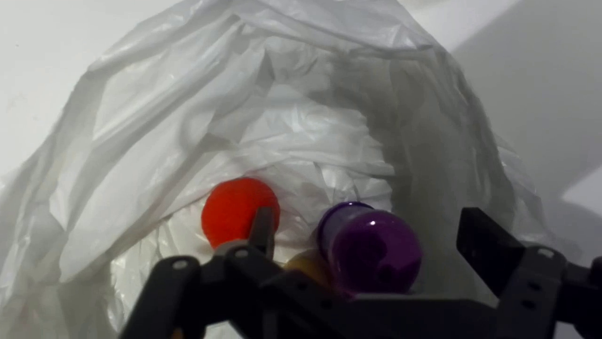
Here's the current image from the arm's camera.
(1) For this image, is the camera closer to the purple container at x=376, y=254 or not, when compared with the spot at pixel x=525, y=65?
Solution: Yes.
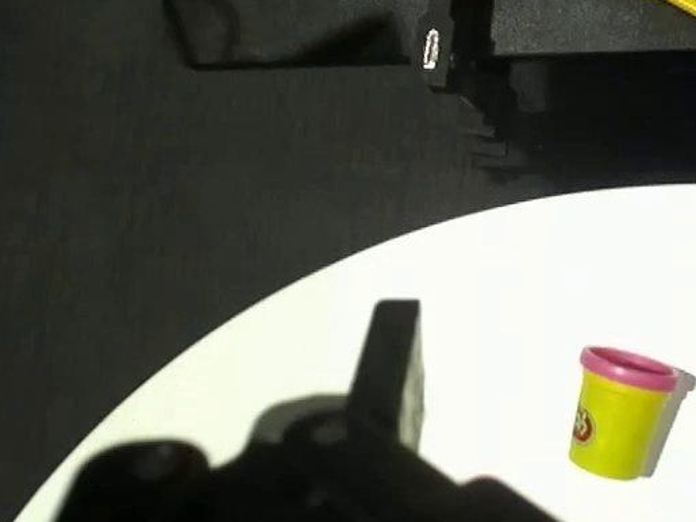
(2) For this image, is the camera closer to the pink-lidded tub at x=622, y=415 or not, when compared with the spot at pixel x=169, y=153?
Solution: Yes.
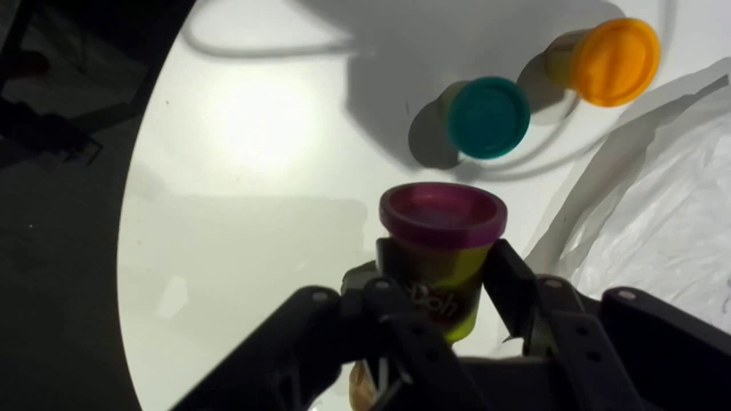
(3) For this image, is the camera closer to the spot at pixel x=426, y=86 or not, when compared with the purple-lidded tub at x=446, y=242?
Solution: No.
